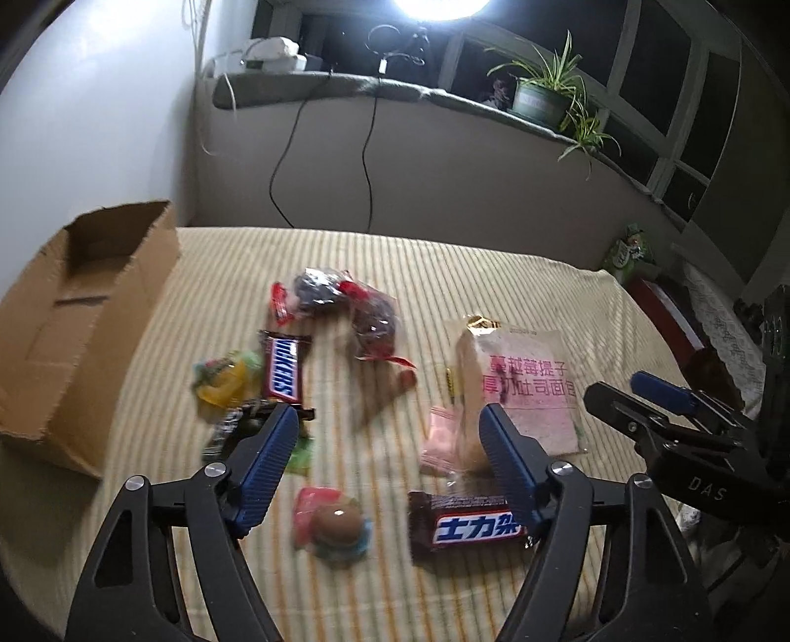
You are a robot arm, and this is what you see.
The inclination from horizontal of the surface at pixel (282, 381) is 4 degrees.
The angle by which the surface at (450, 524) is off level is 10 degrees.
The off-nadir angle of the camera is 47 degrees.
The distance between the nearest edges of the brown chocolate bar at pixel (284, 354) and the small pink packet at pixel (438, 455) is 79 mm.
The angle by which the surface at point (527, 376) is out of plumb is 78 degrees.
